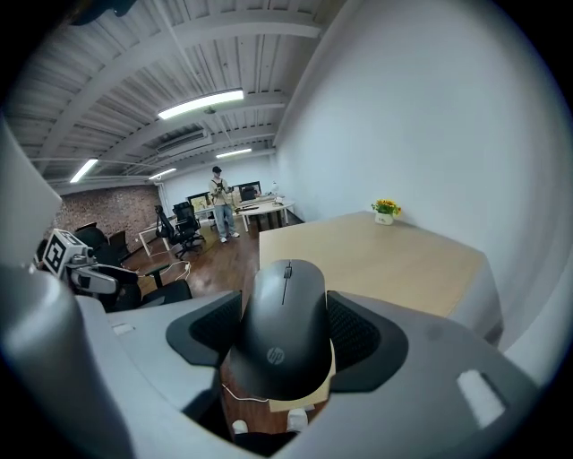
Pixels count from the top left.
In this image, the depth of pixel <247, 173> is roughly 582.2 cm.
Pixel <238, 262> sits 228.0 cm from the camera.
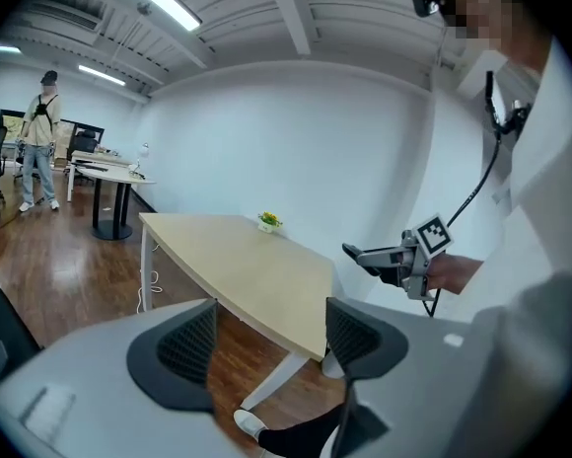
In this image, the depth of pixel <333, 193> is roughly 125.9 cm.
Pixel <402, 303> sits 107.4 cm from the camera.
